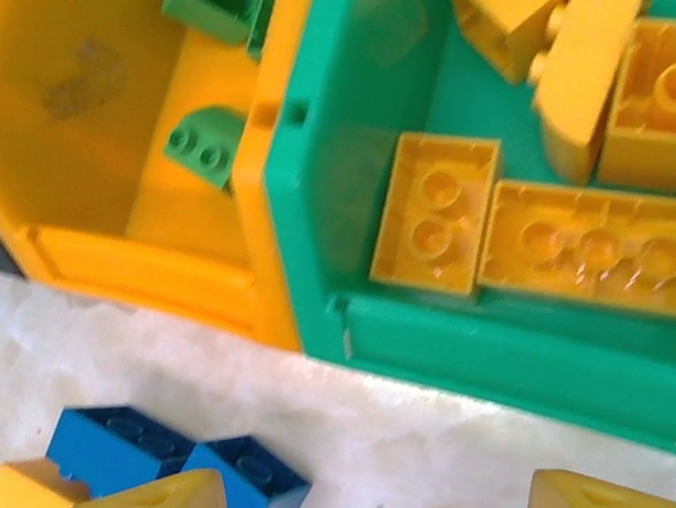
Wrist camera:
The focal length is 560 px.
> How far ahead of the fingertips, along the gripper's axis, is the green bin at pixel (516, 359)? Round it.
approx. 2 in
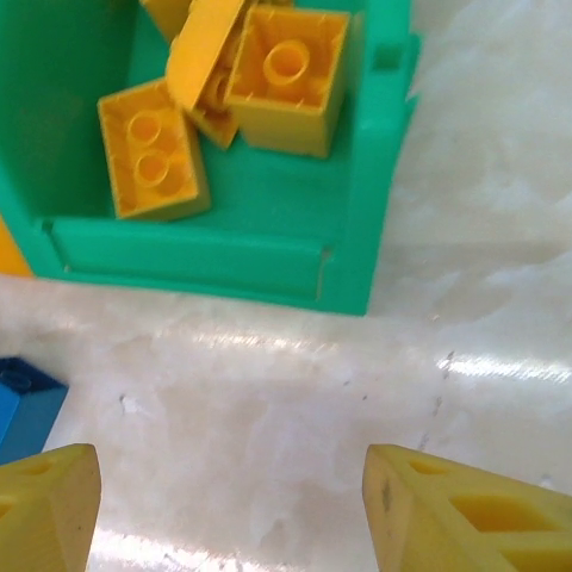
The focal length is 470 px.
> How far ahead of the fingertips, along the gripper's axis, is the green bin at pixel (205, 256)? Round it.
approx. 3 in
